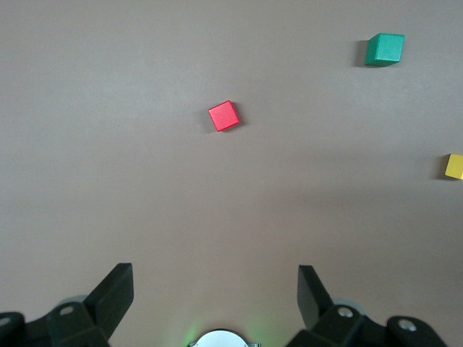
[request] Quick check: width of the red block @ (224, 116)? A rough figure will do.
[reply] 5 centimetres
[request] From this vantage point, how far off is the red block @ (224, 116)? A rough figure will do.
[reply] 57 centimetres
